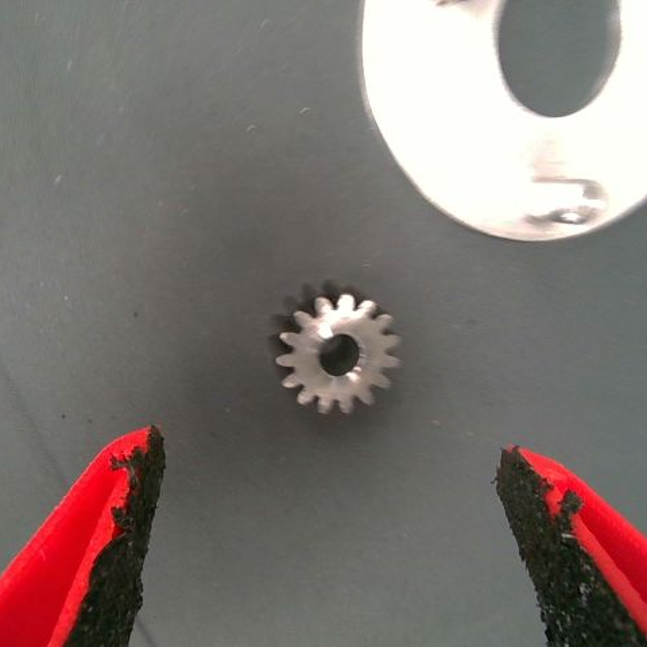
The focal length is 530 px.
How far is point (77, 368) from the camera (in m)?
0.185
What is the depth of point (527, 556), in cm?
8.6
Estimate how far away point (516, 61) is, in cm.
18.0
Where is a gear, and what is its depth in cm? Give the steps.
Pixel: (348, 326)
Edges: (317, 399), (362, 301)
Apparent size = sqrt((362 - 317)**2 + (399 - 301)**2) = 108 px
Real size ~ 3.6 cm
Depth = focal length * real size / apparent size = 530 * 3.6 / 108 = 17.7 cm
